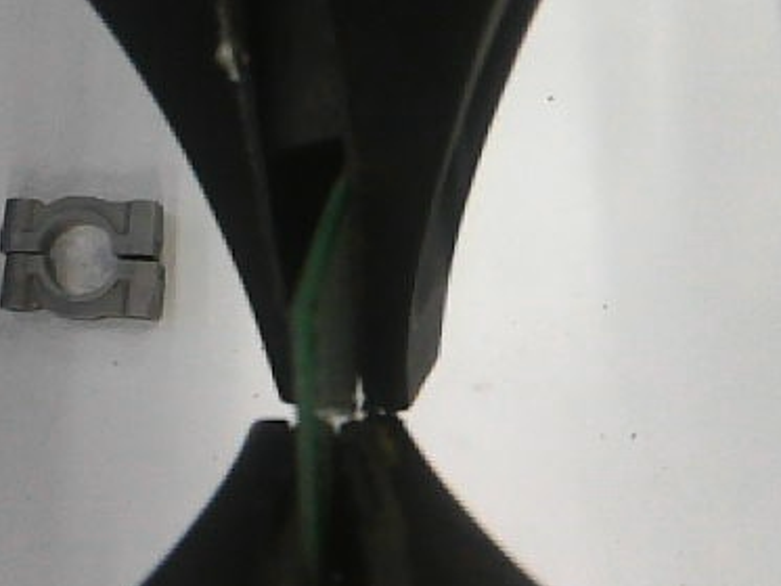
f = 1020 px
### For a two-finger grasp, how wide is the grey metal clamp block at pixel (x=32, y=224)? Tell me briefly.
Best guess: 4.9 centimetres.

### In this picture, how far from the camera is the grey metal clamp block at pixel (x=32, y=224)? Tell me briefly.
Approximately 33.9 centimetres.

